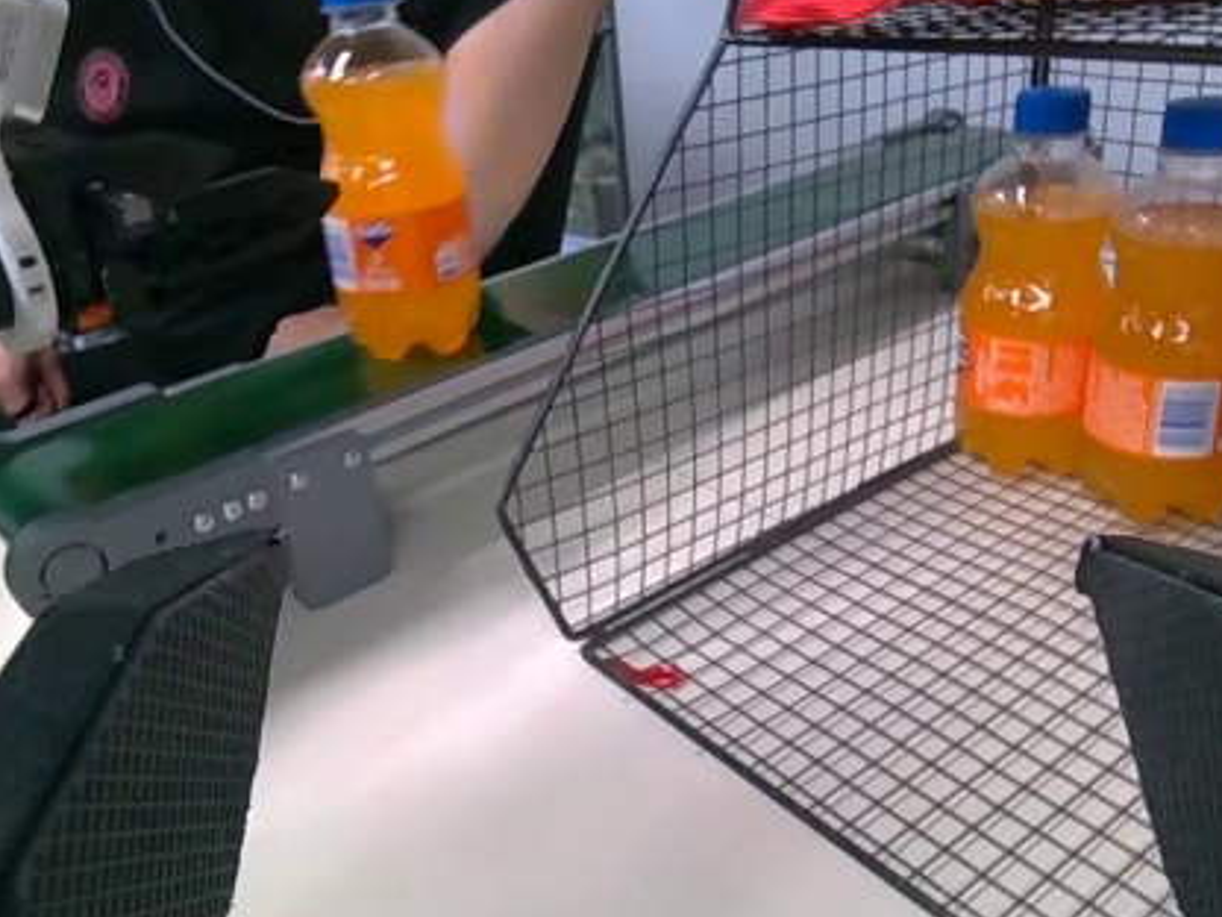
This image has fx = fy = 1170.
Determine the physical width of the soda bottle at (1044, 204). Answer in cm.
5.2 cm

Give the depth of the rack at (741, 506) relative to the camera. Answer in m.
0.505 m

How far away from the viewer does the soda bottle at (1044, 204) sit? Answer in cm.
45.4 cm

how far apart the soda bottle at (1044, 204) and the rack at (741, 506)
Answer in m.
0.171 m

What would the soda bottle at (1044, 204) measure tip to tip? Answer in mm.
155 mm

